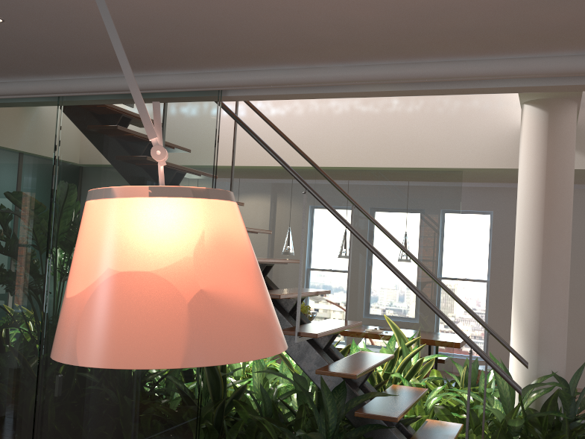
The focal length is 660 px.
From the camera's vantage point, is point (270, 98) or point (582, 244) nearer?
point (270, 98)

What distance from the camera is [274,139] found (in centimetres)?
550

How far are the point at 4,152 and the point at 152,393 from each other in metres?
1.51

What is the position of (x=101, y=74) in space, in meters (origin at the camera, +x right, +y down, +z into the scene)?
(-0.91, -0.69, 3.17)

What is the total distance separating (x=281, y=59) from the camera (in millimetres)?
2735

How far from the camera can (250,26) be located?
2365 millimetres

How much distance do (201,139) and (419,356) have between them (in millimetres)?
2619

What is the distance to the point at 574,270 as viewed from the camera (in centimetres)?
882

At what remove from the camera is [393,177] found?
5.26 m

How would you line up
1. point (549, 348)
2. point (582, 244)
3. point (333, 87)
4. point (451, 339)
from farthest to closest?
point (582, 244), point (451, 339), point (549, 348), point (333, 87)

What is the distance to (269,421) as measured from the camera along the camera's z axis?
10.7 feet

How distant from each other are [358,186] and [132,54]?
2.86 meters

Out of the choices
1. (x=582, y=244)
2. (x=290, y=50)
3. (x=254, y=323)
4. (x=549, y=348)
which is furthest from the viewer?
(x=582, y=244)

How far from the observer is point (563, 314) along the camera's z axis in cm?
390

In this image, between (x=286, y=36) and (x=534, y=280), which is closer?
(x=286, y=36)

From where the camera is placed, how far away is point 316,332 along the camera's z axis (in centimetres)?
311

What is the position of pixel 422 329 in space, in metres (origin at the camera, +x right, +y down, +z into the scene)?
(1.01, 0.85, 5.09)

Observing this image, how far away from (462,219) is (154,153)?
9051mm

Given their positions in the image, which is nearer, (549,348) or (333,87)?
(333,87)

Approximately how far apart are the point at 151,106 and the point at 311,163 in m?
1.12

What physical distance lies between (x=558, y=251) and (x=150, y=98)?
249 centimetres

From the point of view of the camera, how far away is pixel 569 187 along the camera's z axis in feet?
12.9

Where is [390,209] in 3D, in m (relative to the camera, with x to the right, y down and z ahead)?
(0.78, -0.08, 5.25)
